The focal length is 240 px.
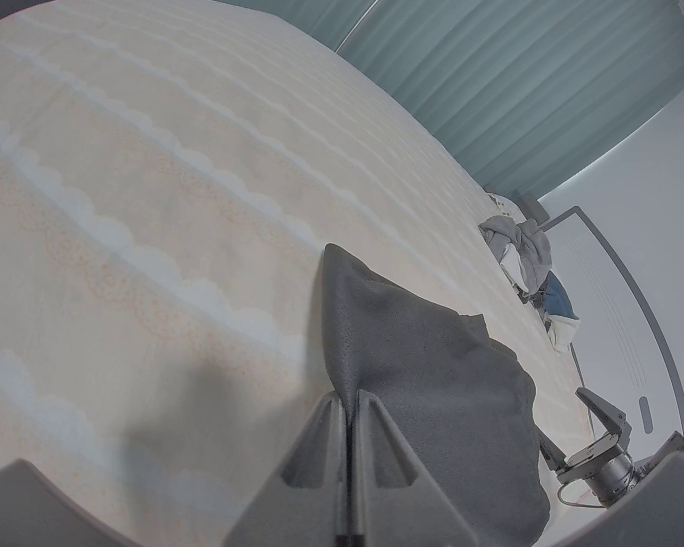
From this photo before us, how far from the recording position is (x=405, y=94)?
1173 millimetres

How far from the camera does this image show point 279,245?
14.4 centimetres

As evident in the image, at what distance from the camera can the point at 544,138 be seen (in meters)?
1.11

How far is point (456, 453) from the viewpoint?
0.13 meters

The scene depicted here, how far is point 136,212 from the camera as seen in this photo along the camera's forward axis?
0.10m

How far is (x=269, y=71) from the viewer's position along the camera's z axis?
0.28m

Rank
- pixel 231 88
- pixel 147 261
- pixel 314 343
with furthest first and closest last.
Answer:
pixel 231 88, pixel 314 343, pixel 147 261

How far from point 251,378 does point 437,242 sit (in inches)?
11.17

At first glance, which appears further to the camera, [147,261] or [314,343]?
[314,343]

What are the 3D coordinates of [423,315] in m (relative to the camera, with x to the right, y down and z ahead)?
(0.061, 0.031, 0.170)

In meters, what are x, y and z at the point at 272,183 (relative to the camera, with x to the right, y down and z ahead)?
(-0.052, -0.067, 0.167)

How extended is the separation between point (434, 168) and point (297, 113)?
17.44 inches

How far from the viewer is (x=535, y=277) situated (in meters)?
0.44

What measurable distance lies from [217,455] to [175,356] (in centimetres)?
4.3

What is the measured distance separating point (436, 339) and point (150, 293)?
0.18 m

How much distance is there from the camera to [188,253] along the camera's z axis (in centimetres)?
10.6

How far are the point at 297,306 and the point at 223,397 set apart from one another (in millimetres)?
61

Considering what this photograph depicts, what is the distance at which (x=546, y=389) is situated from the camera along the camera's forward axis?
1.171 feet

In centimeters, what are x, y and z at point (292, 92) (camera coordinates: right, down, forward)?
(-7.0, -25.2, 27.8)

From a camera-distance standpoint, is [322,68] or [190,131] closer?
[190,131]

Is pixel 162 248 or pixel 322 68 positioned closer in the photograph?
pixel 162 248

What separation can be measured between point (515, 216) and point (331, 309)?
135.4 cm

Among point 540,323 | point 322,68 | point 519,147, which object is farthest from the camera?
point 519,147
